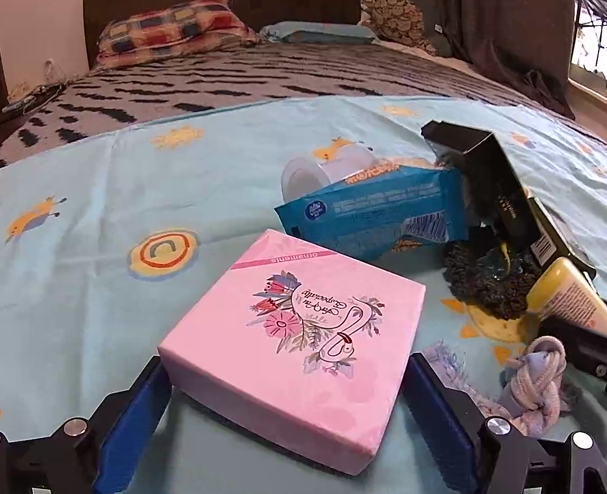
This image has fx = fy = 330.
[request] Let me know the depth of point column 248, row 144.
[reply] roughly 31 centimeters
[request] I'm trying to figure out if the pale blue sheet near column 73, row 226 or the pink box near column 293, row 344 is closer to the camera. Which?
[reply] the pink box
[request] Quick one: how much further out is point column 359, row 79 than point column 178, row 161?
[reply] roughly 31 centimeters
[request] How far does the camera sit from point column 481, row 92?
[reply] roughly 71 centimeters
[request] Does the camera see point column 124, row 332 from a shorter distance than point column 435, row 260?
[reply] yes
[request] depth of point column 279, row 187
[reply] roughly 24 centimeters
